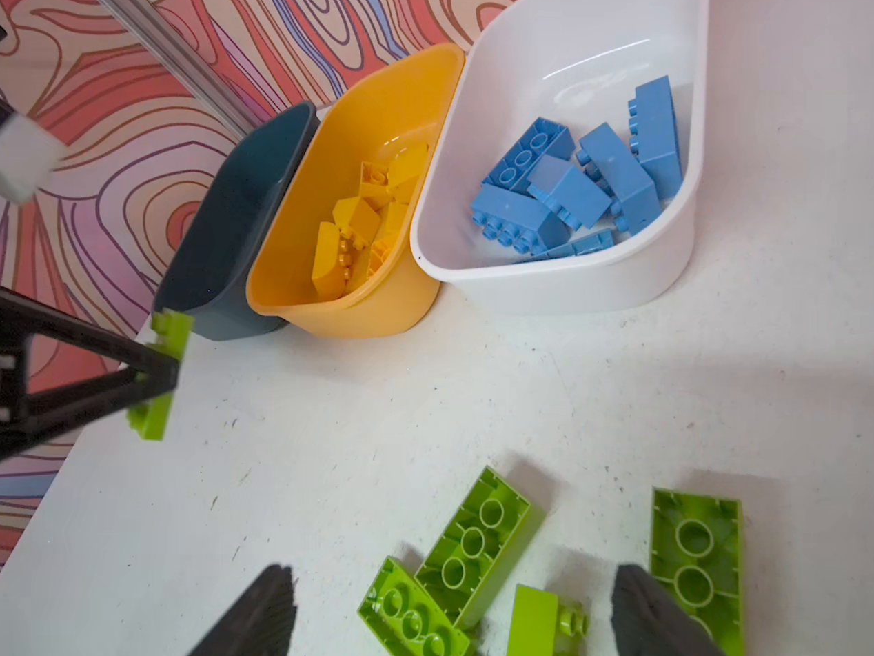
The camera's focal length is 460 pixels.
Prompt: what side of the white tub at 607,30 is the gripper on, horizontally speaking, in this image?
Response: Left

Prompt: Sideways direction to move the gripper away from the yellow tub at 387,116?
Response: Right

Prompt: which way does the yellow tub at 387,116 move in the image to get to the green brick at 488,532, up or down?
Response: Down

Prompt: which direction does the white tub at 607,30 need to be dragged to reach the on-edge lime brick at 400,613, right or left?
Response: Left

Prompt: With the gripper not moving, is it right or left that the green brick at 488,532 must go in the image to align with it?
Response: Left

Prompt: Relative to where the yellow tub at 387,116 is, is the on-edge lime brick at 400,613 farther from the lens or closer to it?
Response: Closer

